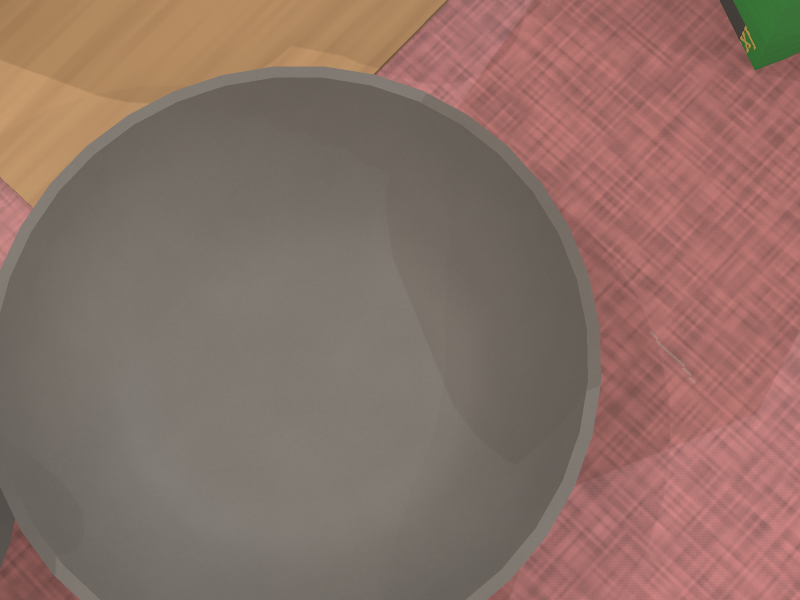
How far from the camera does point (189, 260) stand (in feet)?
1.192

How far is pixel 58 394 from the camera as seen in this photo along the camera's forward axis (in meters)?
0.344

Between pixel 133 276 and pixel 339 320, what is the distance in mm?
54

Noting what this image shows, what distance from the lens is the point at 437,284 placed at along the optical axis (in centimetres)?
35.9

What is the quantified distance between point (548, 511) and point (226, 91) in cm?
12.9

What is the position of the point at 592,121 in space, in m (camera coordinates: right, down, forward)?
(0.052, -0.048, 0.377)

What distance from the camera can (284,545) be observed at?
1.127 ft

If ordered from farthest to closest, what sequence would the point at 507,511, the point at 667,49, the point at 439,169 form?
1. the point at 667,49
2. the point at 439,169
3. the point at 507,511

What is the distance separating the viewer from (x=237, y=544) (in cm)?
34.3

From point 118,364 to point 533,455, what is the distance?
4.23 inches

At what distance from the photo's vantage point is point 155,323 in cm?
36.0

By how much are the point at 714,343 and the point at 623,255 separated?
0.033 m

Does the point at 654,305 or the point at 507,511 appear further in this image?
the point at 654,305

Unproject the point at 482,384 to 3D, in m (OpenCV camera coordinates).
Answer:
(0.021, 0.021, 0.350)

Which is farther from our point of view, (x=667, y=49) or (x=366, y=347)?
(x=667, y=49)

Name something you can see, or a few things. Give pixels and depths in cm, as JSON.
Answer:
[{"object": "bowl", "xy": [294, 350], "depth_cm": 35.8}]

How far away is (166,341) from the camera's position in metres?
0.360

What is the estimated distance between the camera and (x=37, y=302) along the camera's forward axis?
34.3 centimetres
